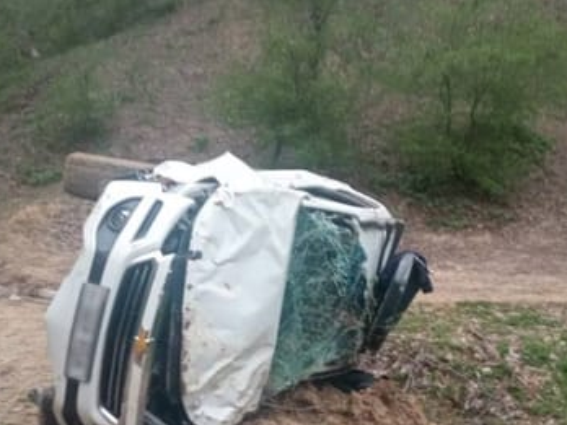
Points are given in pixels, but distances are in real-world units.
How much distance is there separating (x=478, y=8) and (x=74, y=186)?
661 centimetres

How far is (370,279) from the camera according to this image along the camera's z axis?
7.85 m

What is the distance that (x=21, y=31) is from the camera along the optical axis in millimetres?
25260

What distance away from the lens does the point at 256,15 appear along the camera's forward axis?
23.2 metres

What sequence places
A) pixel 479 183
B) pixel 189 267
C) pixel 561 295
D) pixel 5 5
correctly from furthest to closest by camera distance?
pixel 5 5, pixel 479 183, pixel 561 295, pixel 189 267

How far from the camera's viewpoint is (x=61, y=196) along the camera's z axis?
52.8ft

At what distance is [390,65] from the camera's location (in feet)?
53.9

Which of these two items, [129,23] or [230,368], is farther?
[129,23]

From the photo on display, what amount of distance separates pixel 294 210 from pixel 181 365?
1.29 metres

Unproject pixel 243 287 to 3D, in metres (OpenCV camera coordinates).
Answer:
(-0.23, 0.44, 6.55)

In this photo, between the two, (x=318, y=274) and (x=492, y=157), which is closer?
(x=318, y=274)

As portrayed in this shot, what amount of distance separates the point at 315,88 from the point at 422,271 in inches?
324

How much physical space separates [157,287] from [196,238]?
17.6 inches

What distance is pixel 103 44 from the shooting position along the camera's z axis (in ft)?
81.7

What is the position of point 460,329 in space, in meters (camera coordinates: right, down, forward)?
(1.61, 1.07, 10.19)

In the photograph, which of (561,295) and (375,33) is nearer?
(561,295)

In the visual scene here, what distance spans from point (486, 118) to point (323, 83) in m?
2.39

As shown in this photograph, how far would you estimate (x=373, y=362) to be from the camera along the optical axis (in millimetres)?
8892

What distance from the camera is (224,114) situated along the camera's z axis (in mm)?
16655

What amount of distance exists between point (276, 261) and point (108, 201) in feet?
3.46

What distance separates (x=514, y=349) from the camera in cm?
1007

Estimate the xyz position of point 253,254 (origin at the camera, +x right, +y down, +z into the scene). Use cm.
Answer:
(-18, 25, 664)

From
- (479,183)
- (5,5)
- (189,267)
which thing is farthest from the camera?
(5,5)
